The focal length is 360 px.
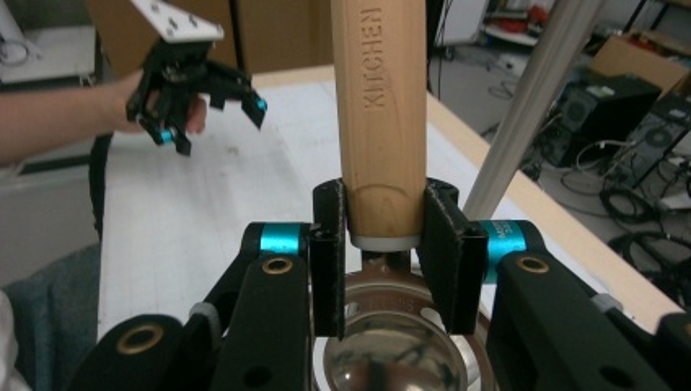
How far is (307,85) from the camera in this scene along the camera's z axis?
696 mm

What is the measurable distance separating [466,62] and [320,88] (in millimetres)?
2178

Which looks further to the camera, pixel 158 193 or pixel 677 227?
pixel 677 227

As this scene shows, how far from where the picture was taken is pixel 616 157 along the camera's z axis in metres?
1.542

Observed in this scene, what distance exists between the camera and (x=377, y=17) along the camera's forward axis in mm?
89

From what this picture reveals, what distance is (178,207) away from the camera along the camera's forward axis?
44.1 cm

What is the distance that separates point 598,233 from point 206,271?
1.538 m

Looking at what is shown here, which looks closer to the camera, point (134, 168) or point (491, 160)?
point (491, 160)

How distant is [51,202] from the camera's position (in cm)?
125.6

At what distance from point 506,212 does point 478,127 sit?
156.0 centimetres

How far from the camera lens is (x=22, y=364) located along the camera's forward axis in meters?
0.352

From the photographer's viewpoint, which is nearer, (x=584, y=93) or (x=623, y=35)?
(x=584, y=93)

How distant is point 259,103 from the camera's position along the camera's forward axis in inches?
16.36

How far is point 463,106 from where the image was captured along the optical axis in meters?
2.053

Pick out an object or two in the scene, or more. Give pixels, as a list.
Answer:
- wooden-handled ladle (383, 106)

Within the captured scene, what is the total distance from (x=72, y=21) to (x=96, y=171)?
7.585ft

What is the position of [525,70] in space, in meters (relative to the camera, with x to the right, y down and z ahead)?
(0.087, -0.060, 0.169)

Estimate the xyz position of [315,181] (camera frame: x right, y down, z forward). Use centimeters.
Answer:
(-4.1, -1.9, 49.4)
